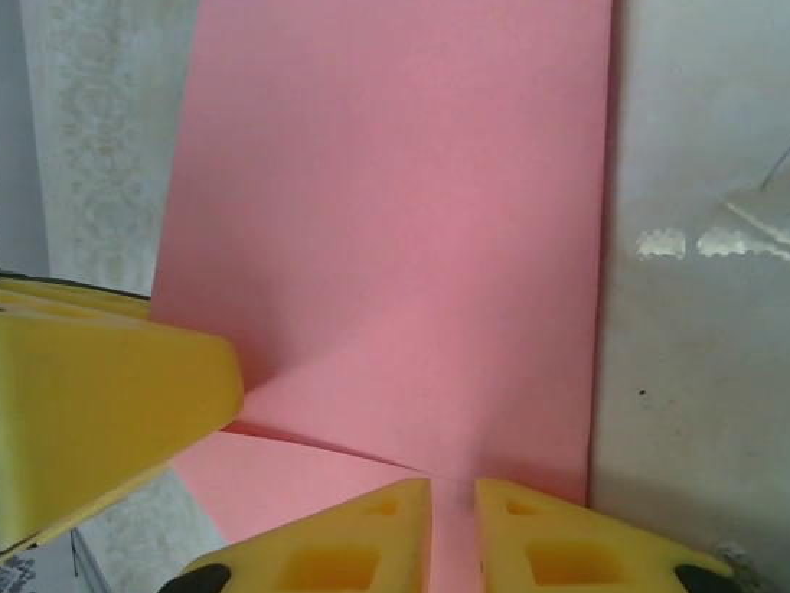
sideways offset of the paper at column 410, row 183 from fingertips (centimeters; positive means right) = -0.8
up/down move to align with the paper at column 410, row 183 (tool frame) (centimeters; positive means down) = -4.6
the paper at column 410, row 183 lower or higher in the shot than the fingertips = higher
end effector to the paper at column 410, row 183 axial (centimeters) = 2.8
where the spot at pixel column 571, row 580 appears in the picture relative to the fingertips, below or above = below
